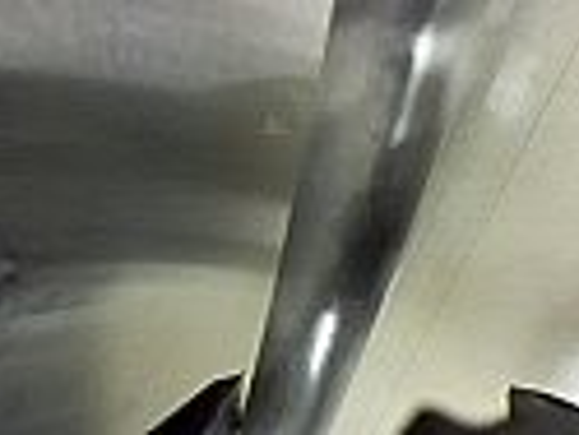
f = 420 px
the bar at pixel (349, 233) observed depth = 0.108 metres
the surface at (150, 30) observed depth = 0.189 metres
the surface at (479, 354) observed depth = 0.876 metres
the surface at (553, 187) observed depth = 0.717 metres
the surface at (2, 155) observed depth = 0.173 metres
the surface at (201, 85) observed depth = 0.226 metres
